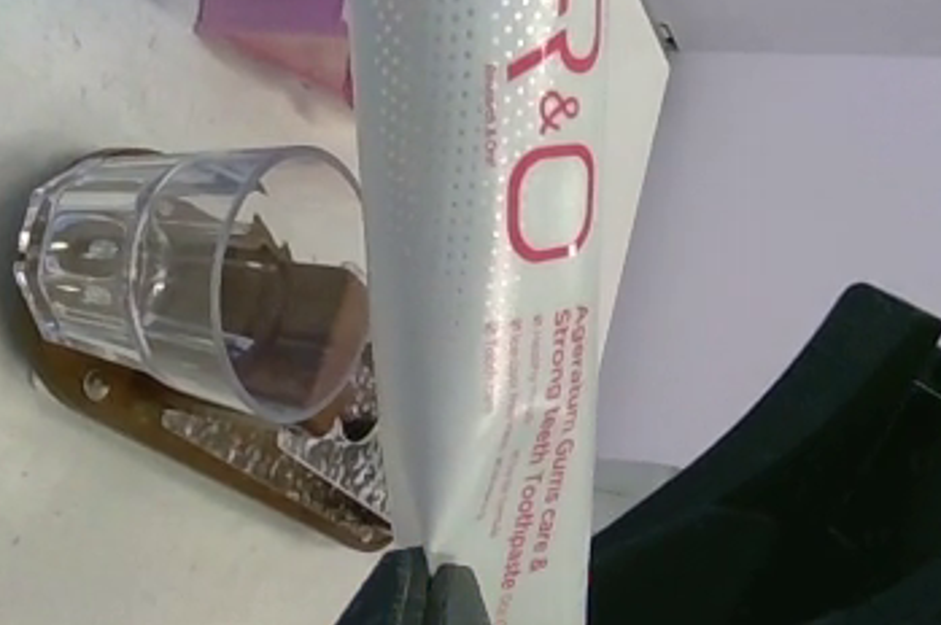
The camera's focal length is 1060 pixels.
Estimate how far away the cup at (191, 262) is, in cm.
31.0
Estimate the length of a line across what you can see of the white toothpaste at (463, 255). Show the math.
True size ≈ 2.8 cm
Edges: (370, 255), (597, 255)
Size in pixels = 597 − 370 = 227 px
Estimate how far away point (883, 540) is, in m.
0.213
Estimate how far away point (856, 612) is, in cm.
17.4
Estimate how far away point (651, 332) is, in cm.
95.2
